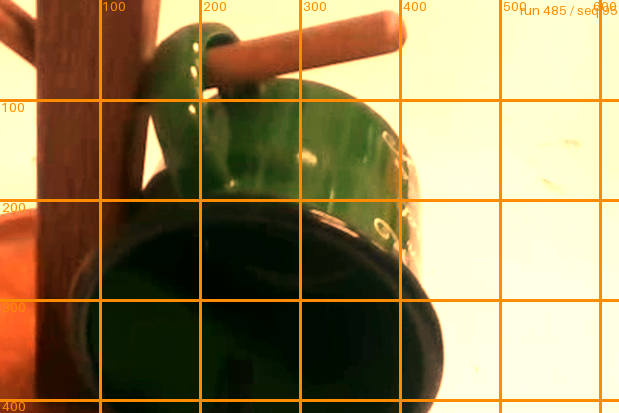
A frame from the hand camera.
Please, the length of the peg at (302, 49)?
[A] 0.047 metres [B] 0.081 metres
A
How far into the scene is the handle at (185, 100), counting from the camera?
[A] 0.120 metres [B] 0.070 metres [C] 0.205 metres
C
